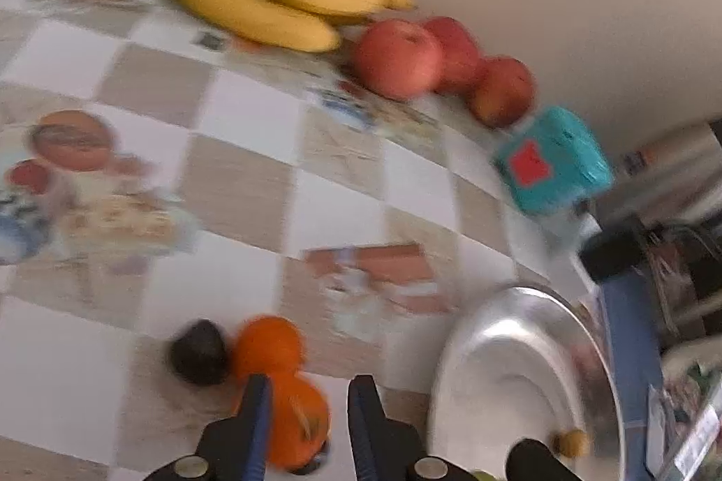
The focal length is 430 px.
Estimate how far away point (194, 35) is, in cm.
26.6
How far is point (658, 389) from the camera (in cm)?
38.8
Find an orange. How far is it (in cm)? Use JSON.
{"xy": [269, 343], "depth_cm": 17.6}
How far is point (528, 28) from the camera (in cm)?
37.7
